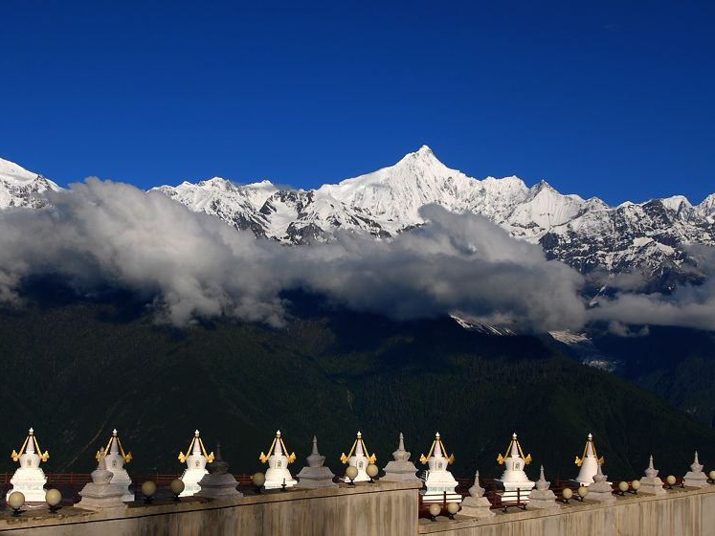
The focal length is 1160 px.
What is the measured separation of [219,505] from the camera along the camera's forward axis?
34067 mm

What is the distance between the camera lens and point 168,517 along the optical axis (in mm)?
32265

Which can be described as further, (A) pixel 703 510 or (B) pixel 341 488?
(A) pixel 703 510

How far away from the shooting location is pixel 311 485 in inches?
1514

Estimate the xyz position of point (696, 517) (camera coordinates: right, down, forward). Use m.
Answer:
(18.29, 13.47, 62.28)

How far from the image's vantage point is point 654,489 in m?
59.8

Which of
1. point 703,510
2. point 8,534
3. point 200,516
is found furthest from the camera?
point 703,510

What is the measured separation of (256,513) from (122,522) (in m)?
5.48

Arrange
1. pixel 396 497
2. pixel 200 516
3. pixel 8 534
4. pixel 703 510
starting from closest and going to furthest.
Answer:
pixel 8 534, pixel 200 516, pixel 396 497, pixel 703 510

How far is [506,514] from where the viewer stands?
4960cm

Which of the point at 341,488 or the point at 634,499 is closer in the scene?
the point at 341,488

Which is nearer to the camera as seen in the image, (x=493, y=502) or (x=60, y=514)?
(x=60, y=514)

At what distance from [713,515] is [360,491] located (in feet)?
104

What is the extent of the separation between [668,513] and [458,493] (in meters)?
17.0

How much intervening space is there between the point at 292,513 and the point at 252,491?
162cm

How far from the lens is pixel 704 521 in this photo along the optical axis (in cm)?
6302

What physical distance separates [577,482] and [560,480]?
12.0 metres

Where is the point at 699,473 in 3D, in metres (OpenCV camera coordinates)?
(19.22, 11.56, 64.90)

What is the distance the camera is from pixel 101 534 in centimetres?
3034

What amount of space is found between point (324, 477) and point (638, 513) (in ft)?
82.1

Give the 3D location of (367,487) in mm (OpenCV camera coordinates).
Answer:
(331, 7604, 39998)

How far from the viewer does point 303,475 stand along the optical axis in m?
38.7

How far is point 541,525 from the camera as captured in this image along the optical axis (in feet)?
169
